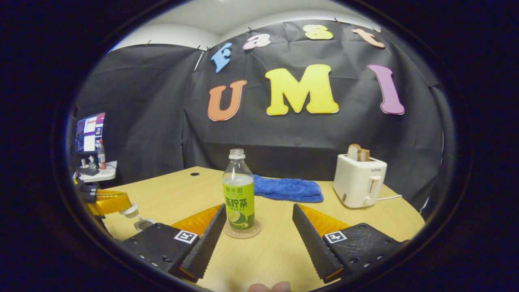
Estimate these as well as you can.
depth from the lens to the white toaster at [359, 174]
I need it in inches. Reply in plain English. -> From the lens, the white toaster at [359, 174] is about 10.4 inches away.
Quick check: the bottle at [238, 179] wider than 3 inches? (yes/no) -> no
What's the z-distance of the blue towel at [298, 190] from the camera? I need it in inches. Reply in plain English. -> The range from the camera to the blue towel at [298, 190] is 17.2 inches.
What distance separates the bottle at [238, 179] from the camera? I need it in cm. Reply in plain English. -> The bottle at [238, 179] is at a depth of 20.2 centimeters.
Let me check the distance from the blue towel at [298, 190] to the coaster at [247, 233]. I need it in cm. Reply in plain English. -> The 3D distance between the blue towel at [298, 190] and the coaster at [247, 233] comes to 27.4 centimeters.
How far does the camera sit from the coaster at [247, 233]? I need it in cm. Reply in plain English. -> Along the camera's viewing axis, the coaster at [247, 233] is 22.0 centimeters out.
